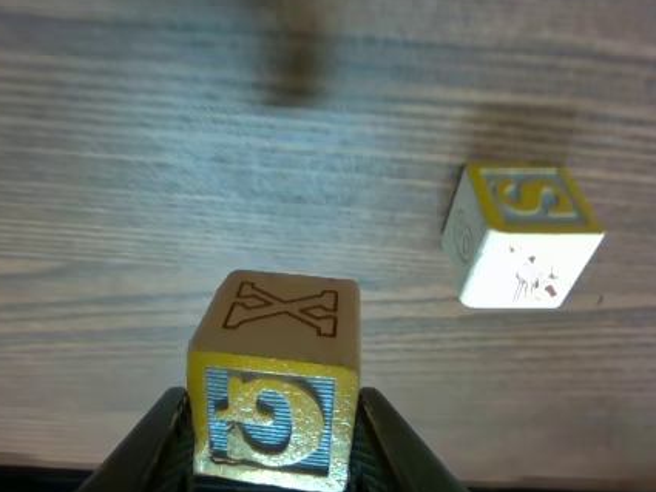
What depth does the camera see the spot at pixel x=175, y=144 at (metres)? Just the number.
0.140

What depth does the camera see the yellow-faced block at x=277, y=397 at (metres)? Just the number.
0.087

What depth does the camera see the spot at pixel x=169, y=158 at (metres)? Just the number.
0.143

